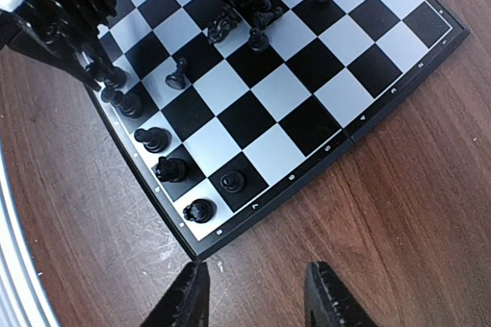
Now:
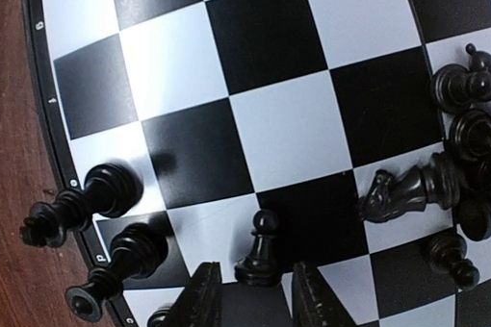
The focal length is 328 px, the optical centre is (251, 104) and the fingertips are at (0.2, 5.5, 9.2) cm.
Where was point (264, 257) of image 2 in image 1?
[178, 74]
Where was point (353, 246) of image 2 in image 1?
[216, 57]
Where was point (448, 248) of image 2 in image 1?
[253, 37]
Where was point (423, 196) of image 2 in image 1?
[228, 23]
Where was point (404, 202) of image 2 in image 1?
[223, 28]
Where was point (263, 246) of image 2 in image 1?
[178, 70]
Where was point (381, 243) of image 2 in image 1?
[228, 51]
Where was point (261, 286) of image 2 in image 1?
[175, 84]
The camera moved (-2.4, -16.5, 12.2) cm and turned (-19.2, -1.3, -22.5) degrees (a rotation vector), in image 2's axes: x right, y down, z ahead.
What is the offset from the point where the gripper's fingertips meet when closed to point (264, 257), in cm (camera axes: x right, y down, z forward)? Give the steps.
In image 1: (178, 74)
Lens distortion: large, but it has little effect on this depth
Corrected for the turn = (178, 74) rotated by (19.2, 1.3, 22.5) degrees = (220, -70)
Disparity in y = -70 − 257 = -327 px
Pixels from centre = -70 − 104 = -174 px
Depth = (focal length × move down − pixels from centre × move ahead) ÷ disparity = (328 × (-16.5) − (-174) × 12.2) ÷ (-327) = (-5412 − (-2122.8)) ÷ (-327) = -3289.2 ÷ (-327) = 10.1 cm
Right of the camera ≈ 0.4 cm
Down from the camera ≈ 5.1 cm
Offset = (right, down, depth) − fingertips = (0.4, 5.1, 10.1) − (0.2, 5.5, 9.2) = (0.2, -0.4, 0.9) cm
Between the fingers? maybe
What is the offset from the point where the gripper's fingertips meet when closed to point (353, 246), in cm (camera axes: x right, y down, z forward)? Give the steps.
In image 1: (216, 57)
Lens distortion: large, but it has little effect on this depth
Corrected for the turn = (216, 57) rotated by (19.2, 1.3, 22.5) degrees = (266, -73)
Disparity in y = -73 − 246 = -319 px
Pixels from centre = -73 − 104 = -177 px
Depth = (focal length × move down − pixels from centre × move ahead) ÷ disparity = (328 × (-16.5) − (-177) × 12.2) ÷ (-319) = (-5412 − (-2159.4)) ÷ (-319) = -3252.6 ÷ (-319) = 10.2 cm
Right of the camera ≈ 3.5 cm
Down from the camera ≈ 4.9 cm
Offset = (right, down, depth) − fingertips = (3.5, 4.9, 10.2) − (0.2, 5.5, 9.2) = (3.3, -0.6, 1.0) cm
Between the fingers? maybe
